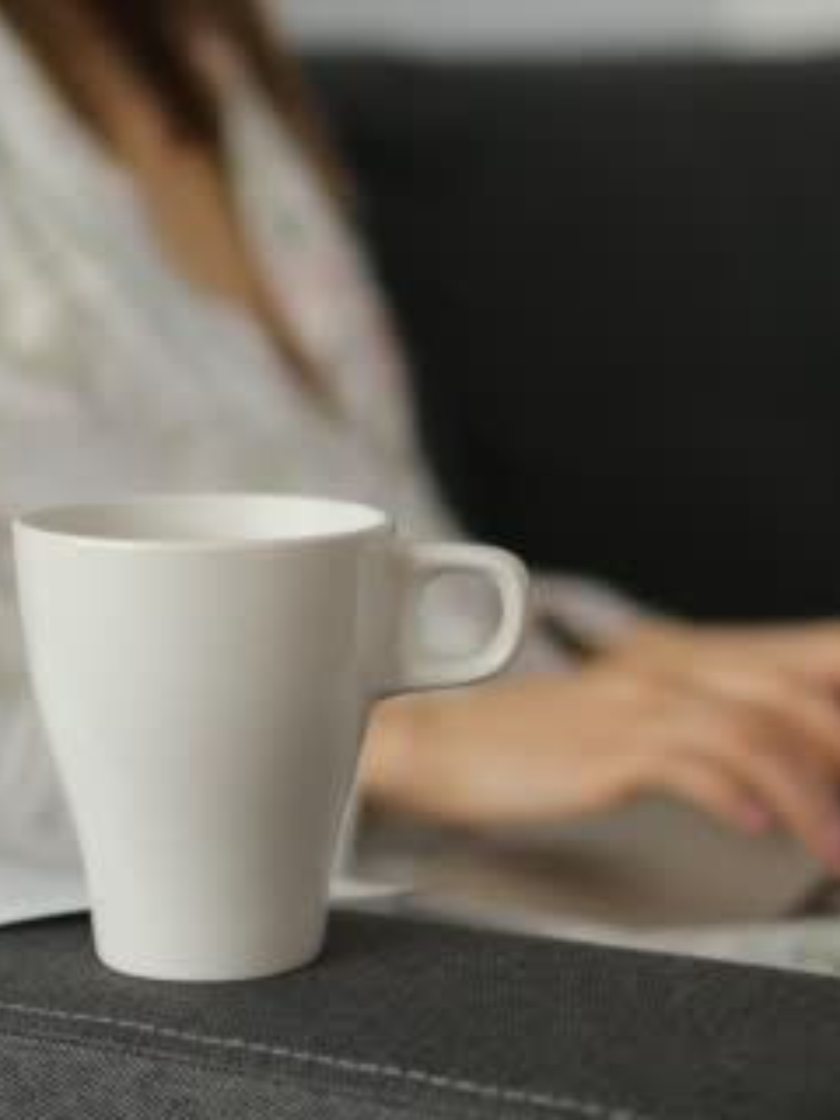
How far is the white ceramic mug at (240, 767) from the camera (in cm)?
108.0
